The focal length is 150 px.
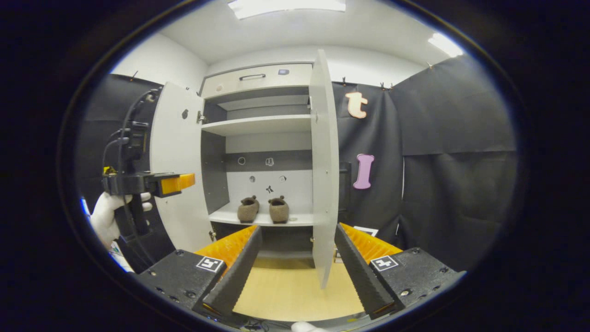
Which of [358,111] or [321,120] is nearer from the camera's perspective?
[321,120]

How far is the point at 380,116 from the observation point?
1.07m

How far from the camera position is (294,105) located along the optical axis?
830mm

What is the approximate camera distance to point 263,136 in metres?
0.84

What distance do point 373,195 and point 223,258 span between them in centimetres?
120.6

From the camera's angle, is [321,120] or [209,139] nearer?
[321,120]

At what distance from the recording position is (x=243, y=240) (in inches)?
4.37

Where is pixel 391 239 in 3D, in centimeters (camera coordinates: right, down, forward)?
(90.7, 75.0, 102.5)

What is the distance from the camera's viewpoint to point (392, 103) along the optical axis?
105.7 centimetres

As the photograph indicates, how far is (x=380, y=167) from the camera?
3.463 feet

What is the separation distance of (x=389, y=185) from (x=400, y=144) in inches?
16.93

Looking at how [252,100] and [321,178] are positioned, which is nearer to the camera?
[321,178]

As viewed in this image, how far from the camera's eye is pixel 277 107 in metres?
0.83

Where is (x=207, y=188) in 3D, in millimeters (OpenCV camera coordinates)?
(-406, 97, 582)

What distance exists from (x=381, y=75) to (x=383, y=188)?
145.3 centimetres

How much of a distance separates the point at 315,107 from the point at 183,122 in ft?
1.53

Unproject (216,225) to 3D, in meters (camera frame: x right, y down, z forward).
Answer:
(-0.389, 0.308, 0.597)

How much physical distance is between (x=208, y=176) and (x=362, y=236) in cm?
67.7

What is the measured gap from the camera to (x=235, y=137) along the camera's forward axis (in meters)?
0.83

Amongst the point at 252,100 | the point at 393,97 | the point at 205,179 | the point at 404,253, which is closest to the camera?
the point at 404,253

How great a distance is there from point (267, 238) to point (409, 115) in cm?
148.4

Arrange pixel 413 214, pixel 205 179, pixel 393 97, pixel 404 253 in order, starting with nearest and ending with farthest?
1. pixel 404 253
2. pixel 205 179
3. pixel 413 214
4. pixel 393 97

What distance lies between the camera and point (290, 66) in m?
0.52
